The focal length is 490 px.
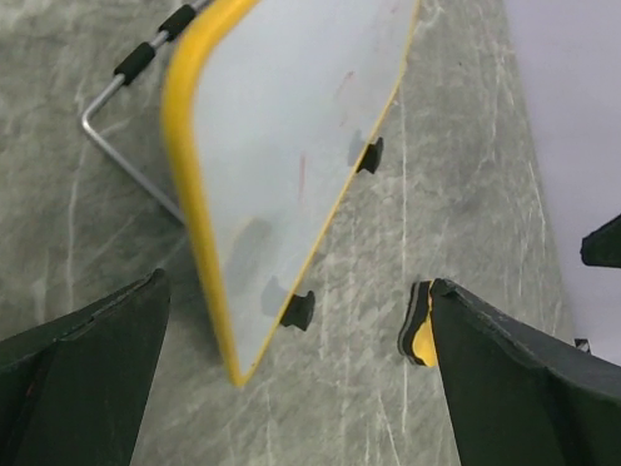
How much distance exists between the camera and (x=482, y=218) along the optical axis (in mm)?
581

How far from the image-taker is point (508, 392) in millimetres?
89

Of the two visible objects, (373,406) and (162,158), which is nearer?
(162,158)

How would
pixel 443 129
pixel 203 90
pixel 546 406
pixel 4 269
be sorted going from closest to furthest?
1. pixel 546 406
2. pixel 203 90
3. pixel 4 269
4. pixel 443 129

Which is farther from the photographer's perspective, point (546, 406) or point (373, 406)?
point (373, 406)

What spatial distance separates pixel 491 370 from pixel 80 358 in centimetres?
8.1

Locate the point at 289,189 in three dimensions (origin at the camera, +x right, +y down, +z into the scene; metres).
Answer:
(-0.009, -0.019, 0.214)

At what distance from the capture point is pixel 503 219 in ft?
2.068

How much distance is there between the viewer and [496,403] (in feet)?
0.310

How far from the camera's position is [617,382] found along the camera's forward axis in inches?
2.83

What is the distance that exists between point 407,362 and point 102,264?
278 millimetres

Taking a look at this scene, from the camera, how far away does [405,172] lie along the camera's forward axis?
1.532ft

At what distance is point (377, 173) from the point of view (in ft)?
1.418

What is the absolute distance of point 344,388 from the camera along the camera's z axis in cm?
36.1

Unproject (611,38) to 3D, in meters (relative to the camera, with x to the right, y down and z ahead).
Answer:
(0.449, -0.290, 0.714)

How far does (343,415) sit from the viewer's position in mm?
357

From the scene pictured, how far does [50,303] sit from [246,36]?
167mm

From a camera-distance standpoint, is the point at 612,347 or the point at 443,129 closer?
the point at 443,129

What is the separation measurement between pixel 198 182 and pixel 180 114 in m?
0.022

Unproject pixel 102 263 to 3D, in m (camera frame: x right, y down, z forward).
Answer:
(-0.103, 0.015, 0.244)

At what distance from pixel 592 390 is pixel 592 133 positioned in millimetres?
815

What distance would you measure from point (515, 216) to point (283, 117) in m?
0.571

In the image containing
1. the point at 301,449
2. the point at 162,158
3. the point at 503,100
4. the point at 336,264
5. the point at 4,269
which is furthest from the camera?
the point at 503,100
